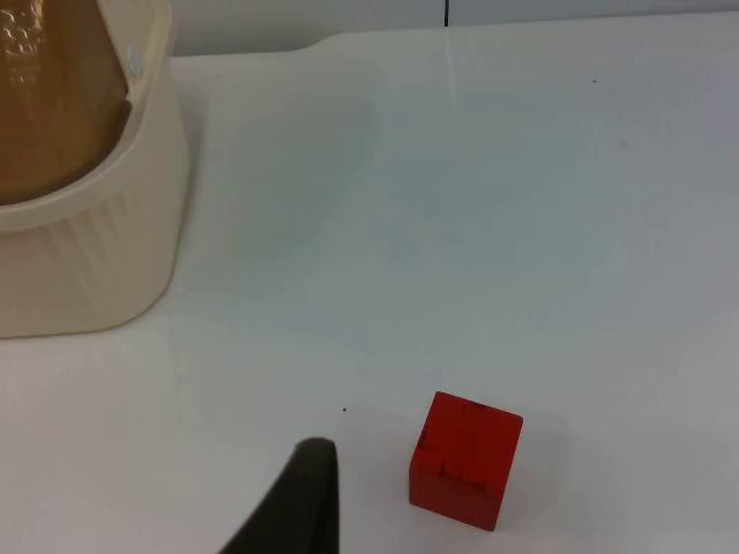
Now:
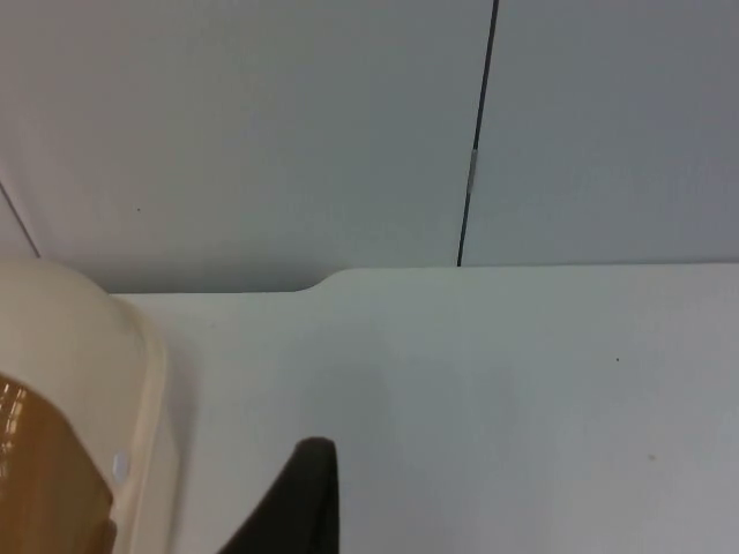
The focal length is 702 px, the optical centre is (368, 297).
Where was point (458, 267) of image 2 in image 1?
[448, 26]
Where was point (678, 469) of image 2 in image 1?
[650, 153]
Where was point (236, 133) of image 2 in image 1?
out of view
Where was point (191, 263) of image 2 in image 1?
[195, 31]
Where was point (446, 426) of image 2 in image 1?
[435, 135]
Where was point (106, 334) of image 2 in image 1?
out of view
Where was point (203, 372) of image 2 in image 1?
[209, 108]
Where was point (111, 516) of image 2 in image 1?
[127, 99]
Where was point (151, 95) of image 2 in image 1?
out of view
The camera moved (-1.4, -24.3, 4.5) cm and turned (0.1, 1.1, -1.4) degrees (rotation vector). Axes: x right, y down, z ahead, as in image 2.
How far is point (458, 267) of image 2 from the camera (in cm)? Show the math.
In image 1: (448, 26)
Lens distortion: small
Without the rotation = (448, 26) rotated by (-0.1, -1.1, 1.4) degrees = (441, 30)
Disparity in y = 30 - 267 = -237 px
Pixels from centre = 30 - 297 = -267 px
Depth = (focal length * move down - pixels from centre * move ahead) / disparity = (702 * (-24.3) - (-267) * 4.5) / (-237) = (-17058.6 - (-1201.5)) / (-237) = -15857.1 / (-237) = 66.9 cm
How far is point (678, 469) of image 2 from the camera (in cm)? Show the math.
In image 1: (650, 153)
Lens distortion: small
Without the rotation = (650, 153) rotated by (-0.1, -1.1, 1.4) degrees = (638, 162)
Disparity in y = 162 - 469 = -307 px
Pixels from centre = 162 - 297 = -135 px
Depth = (focal length * move down - pixels from centre * move ahead) / disparity = (702 * (-24.3) - (-135) * 4.5) / (-307) = (-17058.6 - (-607.5)) / (-307) = -16451.1 / (-307) = 53.6 cm
